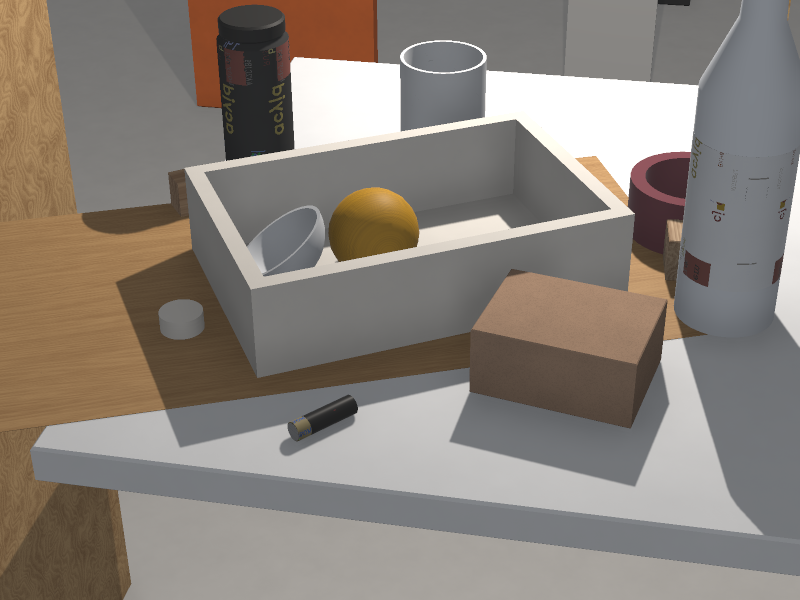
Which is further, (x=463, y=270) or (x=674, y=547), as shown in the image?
(x=463, y=270)

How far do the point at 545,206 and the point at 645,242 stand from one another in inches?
3.49

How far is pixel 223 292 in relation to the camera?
1083 mm

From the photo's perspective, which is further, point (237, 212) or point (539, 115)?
point (539, 115)

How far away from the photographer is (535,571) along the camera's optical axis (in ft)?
6.707

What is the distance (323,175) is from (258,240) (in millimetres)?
81

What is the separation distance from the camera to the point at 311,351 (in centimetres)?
102.7

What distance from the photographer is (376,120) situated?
1392 mm

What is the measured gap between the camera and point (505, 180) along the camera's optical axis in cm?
124.3

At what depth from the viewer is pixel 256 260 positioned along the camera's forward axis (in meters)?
1.139

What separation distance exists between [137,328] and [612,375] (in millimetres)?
366

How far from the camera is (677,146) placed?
133.8cm

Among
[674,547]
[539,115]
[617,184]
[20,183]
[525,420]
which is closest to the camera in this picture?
[674,547]

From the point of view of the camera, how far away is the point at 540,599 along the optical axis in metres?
1.996

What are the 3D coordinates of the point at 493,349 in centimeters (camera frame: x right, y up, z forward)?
(6.4, -3.4, 97.7)

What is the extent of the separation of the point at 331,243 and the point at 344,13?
2196 millimetres

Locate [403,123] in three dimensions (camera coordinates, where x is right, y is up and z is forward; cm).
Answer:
(0.3, 15.7, 126.3)
